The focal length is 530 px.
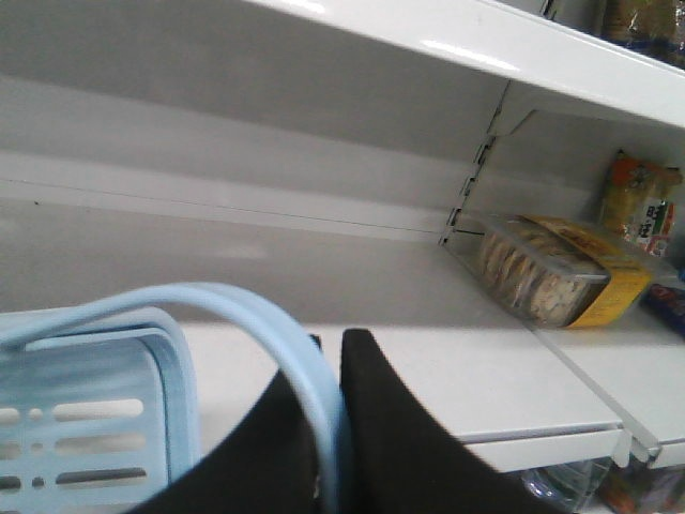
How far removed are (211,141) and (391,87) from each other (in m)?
0.23

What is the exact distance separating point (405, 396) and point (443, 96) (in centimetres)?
63.7

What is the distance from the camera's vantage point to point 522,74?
0.892ft

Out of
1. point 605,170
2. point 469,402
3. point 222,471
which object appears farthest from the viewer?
point 605,170

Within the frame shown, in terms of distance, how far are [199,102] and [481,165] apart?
1.299ft

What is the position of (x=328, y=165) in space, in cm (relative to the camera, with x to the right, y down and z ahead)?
(-0.5, -9.0, 68.2)

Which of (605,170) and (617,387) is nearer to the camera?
(617,387)

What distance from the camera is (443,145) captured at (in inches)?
28.16

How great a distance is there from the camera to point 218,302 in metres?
0.12

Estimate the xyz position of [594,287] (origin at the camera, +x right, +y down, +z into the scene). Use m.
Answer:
(0.304, 0.060, 0.617)

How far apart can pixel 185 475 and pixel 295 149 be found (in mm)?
607

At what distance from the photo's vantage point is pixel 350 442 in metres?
0.09

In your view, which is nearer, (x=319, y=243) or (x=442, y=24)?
(x=442, y=24)

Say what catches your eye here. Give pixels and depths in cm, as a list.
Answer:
- basket wall (96, 396): 31.2 cm

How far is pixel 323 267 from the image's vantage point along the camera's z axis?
1.999ft

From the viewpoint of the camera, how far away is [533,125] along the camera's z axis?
741 millimetres

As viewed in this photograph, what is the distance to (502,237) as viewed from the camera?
0.64 metres

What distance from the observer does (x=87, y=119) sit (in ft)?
1.87
